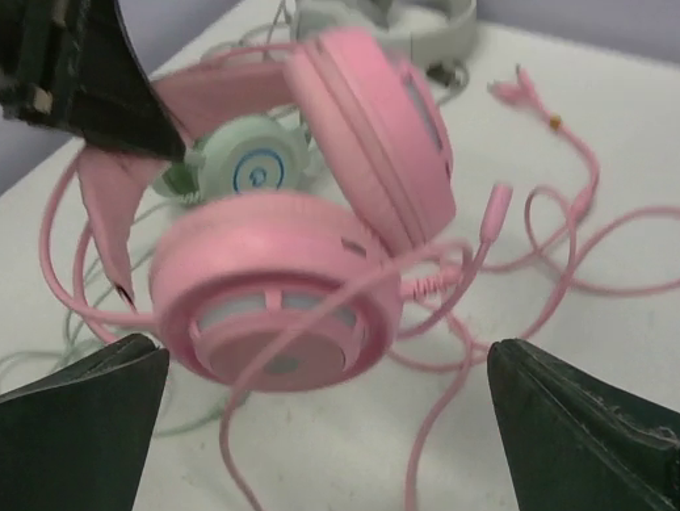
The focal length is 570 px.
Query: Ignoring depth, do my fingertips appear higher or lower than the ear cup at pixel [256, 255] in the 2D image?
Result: In the 2D image, the fingertips appear lower than the ear cup at pixel [256, 255].
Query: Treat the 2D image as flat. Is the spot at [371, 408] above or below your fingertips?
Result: In the 2D image, the spot at [371, 408] is below the fingertips.
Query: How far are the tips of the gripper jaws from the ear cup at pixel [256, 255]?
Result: Around 5.9 cm to the ear cup at pixel [256, 255].
